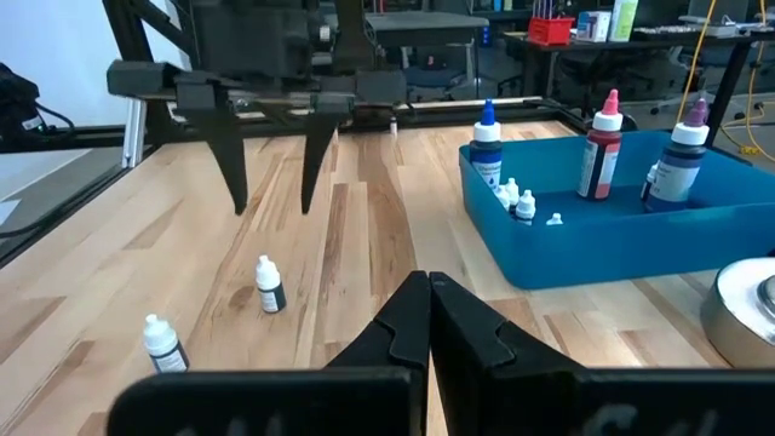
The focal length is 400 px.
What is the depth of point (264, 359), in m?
0.276
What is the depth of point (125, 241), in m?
0.423
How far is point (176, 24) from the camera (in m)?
0.641
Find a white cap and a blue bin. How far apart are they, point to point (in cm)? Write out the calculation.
White cap: at (268, 274), depth ≈ 30.3 cm
Blue bin: at (618, 242), depth ≈ 30.4 cm
Offset across the image ≈ 27.2 cm
Depth offset = 30.4 - 30.3 = 0.1 cm
Distance = √(offset across the image² + depth offset²) = √(27.2² + 0.1²) = 27.2 cm
